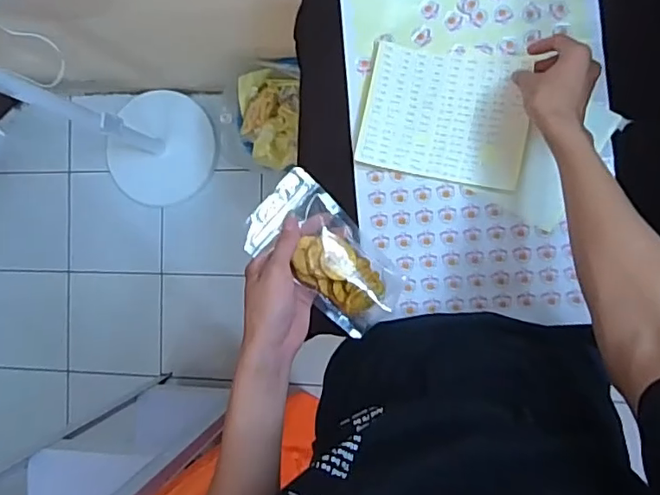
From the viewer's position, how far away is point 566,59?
59.4cm

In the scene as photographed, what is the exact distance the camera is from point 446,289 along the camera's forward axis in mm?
727

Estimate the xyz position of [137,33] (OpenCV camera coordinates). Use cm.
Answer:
(-39.3, -43.6, 110.5)

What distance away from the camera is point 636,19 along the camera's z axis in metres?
0.676

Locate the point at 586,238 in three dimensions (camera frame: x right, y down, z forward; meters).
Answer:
(0.234, -0.008, 0.504)

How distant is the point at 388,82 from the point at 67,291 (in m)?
1.346

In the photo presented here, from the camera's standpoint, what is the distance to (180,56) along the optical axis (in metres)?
1.152

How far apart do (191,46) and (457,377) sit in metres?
0.905

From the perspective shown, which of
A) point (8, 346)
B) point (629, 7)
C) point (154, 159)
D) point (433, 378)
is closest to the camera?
point (433, 378)

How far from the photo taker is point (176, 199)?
157.0cm

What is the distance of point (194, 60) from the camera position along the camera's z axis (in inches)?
45.51

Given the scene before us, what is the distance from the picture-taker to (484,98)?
708 millimetres

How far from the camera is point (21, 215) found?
5.508 feet

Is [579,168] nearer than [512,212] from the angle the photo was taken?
Yes

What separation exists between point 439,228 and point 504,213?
8.5 cm

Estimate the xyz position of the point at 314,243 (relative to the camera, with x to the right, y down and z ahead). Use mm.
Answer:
(-16, -4, 549)

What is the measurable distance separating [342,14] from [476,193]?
29.8 cm

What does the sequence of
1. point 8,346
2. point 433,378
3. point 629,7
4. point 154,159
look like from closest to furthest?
1. point 433,378
2. point 629,7
3. point 154,159
4. point 8,346

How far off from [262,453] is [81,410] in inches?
56.21

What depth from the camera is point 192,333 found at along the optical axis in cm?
160.3

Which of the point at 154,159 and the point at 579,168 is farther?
the point at 154,159

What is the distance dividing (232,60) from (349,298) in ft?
2.478
